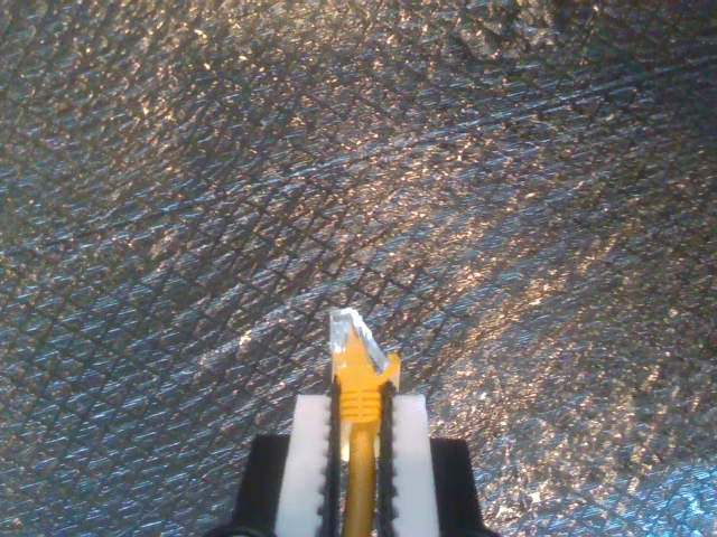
Work out how far the black bubble-wrap sheet at pixel [337, 168] is from the camera's viewpoint.
Answer: 0.257 m
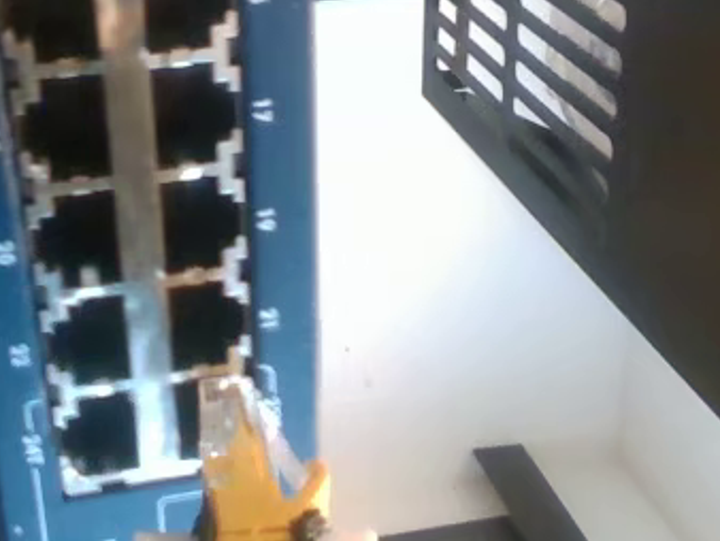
Work out how far the switch at pixel [103, 116] is from the camera's viewpoint.
Answer: 0.147 m
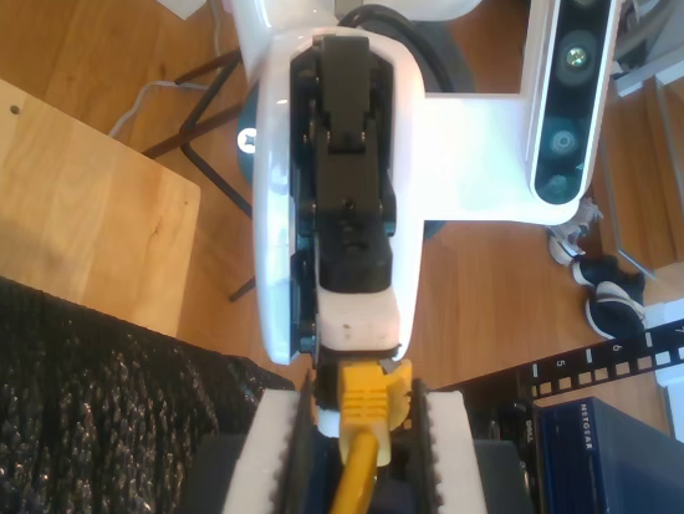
Work out how far the surface at [162, 110] is from the camera's viewpoint.
Answer: 1.635 m
